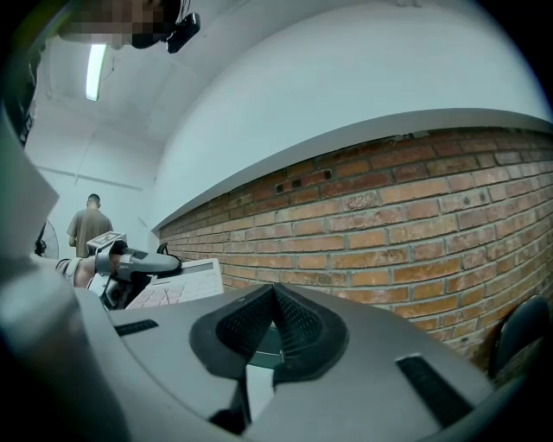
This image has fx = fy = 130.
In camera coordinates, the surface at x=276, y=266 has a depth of 50.2 cm.
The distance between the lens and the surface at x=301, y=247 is 45.5 cm.
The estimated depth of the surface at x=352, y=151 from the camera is 38.7 cm.
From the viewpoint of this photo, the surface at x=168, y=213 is 97.8 cm away.
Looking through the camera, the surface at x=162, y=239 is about 163.9 cm away.
